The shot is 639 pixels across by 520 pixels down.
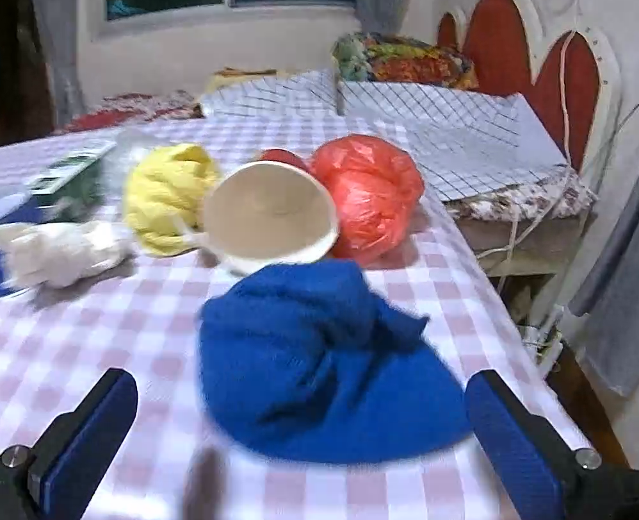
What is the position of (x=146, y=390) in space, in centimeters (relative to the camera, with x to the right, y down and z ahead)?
(-7.7, 5.9, 15.7)

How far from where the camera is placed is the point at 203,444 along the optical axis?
13.7 cm

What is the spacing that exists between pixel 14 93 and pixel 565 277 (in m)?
3.824

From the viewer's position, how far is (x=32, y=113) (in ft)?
8.183

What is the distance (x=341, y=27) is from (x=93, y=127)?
4.995ft

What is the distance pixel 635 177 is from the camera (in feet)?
2.455

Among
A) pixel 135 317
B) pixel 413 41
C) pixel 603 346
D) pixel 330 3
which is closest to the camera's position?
pixel 135 317

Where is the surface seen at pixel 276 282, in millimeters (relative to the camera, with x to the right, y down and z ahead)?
(-17, 9, 150)

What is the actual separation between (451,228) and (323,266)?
0.185 metres

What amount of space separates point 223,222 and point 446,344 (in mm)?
136

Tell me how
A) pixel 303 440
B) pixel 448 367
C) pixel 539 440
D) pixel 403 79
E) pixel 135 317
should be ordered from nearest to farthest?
pixel 539 440 < pixel 303 440 < pixel 448 367 < pixel 135 317 < pixel 403 79

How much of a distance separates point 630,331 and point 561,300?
51.0 centimetres

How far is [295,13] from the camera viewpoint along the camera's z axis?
1.990 metres

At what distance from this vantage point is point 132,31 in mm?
1925

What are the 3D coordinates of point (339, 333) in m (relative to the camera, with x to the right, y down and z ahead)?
(0.008, 0.028, 0.148)

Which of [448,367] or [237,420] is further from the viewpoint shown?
[448,367]

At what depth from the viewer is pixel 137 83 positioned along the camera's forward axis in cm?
208.5

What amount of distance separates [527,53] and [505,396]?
1424 millimetres

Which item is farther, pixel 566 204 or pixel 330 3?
pixel 330 3

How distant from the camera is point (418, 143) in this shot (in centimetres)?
117.2

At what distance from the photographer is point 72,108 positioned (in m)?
1.975

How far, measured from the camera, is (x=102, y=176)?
28.3 cm

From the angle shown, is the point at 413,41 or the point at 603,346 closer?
the point at 603,346
